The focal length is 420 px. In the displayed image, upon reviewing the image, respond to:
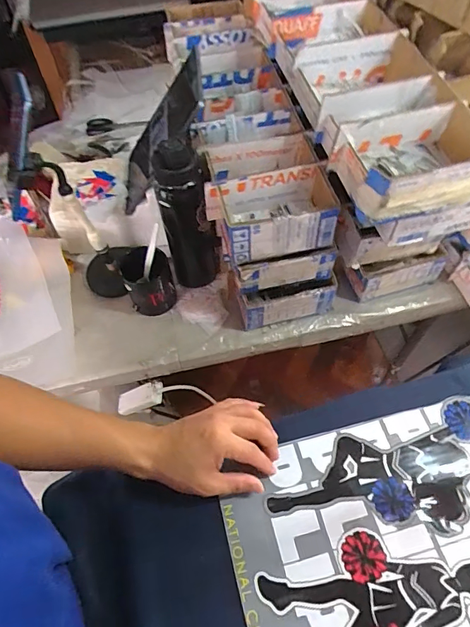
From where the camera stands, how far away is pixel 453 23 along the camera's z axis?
1.966ft

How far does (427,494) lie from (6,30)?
268.0 cm

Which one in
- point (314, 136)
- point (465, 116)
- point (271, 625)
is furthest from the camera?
point (314, 136)

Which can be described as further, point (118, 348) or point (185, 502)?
point (118, 348)

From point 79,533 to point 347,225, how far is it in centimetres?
56.0

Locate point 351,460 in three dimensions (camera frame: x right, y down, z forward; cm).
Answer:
(13.3, 16.8, 48.0)

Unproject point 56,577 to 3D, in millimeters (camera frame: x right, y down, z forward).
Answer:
(-143, 211, 336)

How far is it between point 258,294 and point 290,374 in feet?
2.80

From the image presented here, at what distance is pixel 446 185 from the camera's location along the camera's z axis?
50.3 cm

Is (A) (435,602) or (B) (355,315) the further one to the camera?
(B) (355,315)

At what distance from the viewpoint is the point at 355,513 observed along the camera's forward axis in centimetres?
45.0

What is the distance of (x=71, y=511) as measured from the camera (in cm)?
44.5

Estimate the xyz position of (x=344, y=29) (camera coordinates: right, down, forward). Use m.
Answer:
(0.194, -0.503, 0.743)

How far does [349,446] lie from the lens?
19.31 inches

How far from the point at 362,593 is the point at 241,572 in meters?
0.12

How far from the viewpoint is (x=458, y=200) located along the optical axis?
1.736ft

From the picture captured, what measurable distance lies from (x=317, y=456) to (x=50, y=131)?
120.5 centimetres

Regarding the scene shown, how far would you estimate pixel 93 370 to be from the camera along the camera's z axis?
2.289 ft

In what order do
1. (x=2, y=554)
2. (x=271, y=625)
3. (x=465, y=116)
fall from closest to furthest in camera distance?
(x=2, y=554) → (x=271, y=625) → (x=465, y=116)

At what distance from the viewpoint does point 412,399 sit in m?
0.52

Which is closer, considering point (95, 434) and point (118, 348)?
point (95, 434)

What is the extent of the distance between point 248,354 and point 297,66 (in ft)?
1.52

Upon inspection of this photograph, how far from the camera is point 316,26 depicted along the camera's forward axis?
72.2 centimetres
